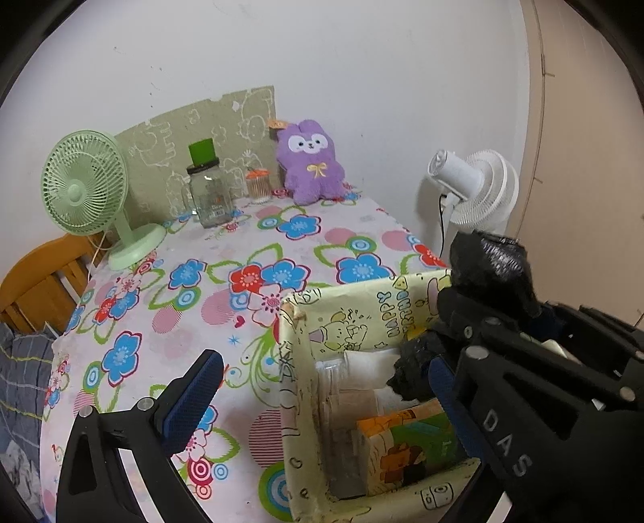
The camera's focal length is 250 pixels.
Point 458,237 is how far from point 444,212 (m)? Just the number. 0.642
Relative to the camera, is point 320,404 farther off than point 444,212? No.
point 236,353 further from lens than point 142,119 No.
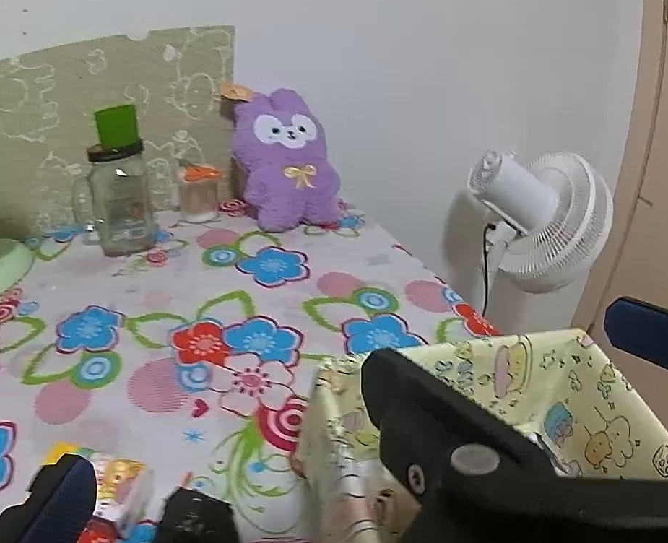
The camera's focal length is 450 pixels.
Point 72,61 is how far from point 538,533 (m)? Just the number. 0.675
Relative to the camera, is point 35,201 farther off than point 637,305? Yes.
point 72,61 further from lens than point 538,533 Yes.
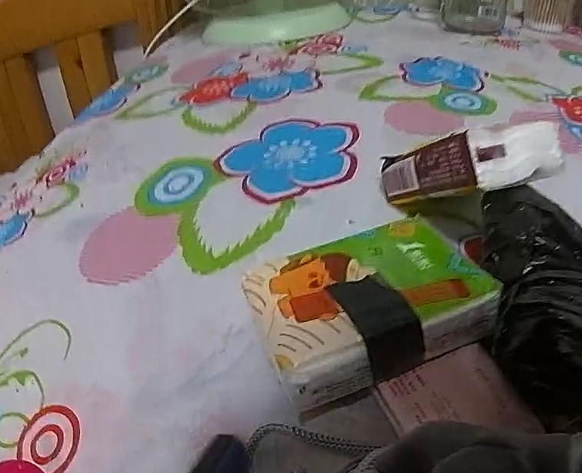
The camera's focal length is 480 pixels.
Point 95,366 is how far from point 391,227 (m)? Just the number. 0.125
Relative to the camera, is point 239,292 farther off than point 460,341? Yes.
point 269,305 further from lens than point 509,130 No.
